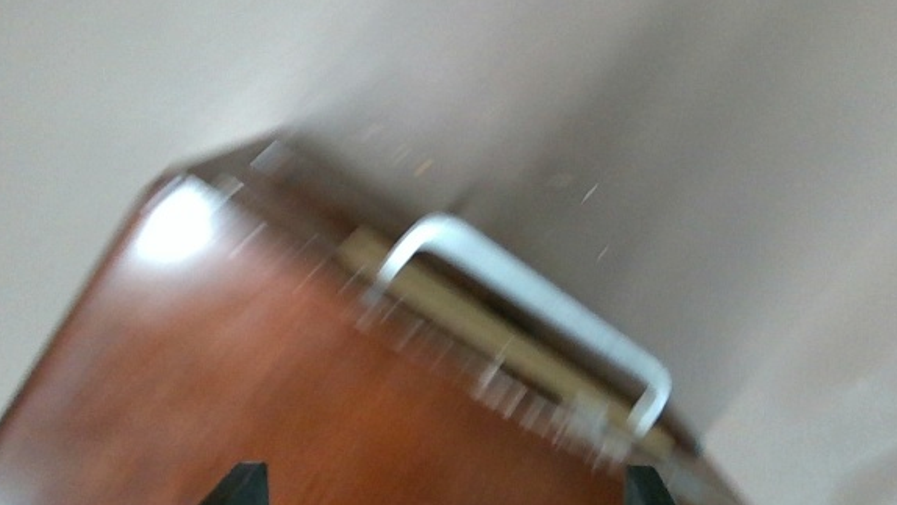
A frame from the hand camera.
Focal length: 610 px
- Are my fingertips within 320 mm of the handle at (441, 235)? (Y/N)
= Y
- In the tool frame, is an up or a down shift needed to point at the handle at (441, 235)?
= up
